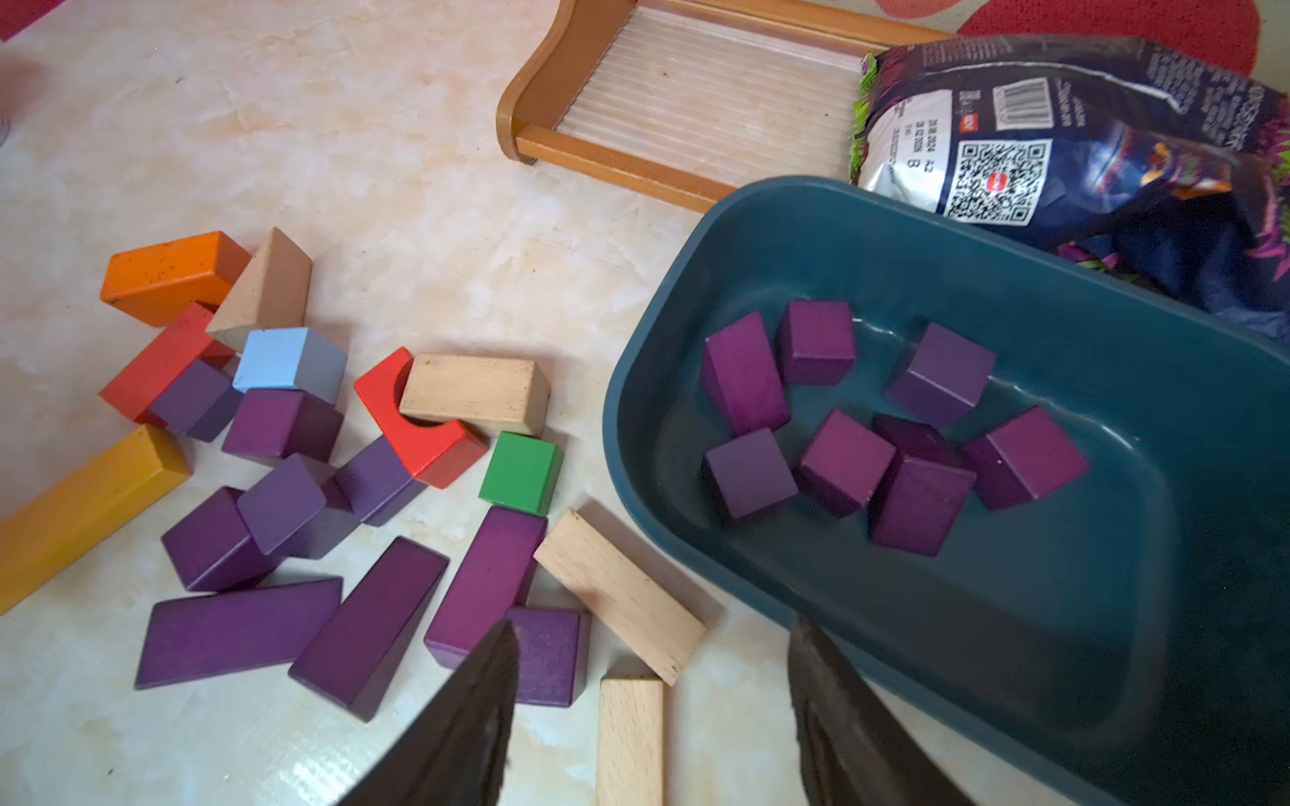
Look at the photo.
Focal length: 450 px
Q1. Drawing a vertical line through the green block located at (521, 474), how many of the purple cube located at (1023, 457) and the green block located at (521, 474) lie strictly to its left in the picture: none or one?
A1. none

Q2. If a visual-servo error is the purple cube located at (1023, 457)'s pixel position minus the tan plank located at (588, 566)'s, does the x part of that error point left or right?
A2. right

